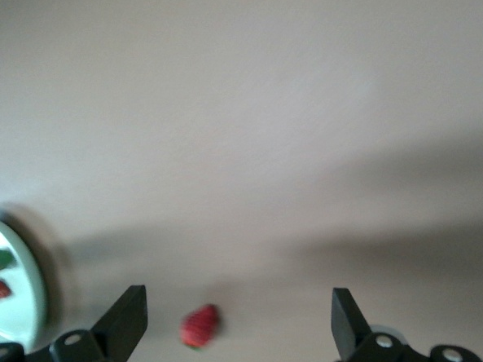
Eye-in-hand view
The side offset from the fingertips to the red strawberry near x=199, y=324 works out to four centimetres to the left.
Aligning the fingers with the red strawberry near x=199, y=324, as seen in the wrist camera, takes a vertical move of eight centimetres down.
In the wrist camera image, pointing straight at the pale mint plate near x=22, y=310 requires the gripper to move down.
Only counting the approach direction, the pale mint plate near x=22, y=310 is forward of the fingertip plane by twenty centimetres.
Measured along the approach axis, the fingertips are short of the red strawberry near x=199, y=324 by ten centimetres.
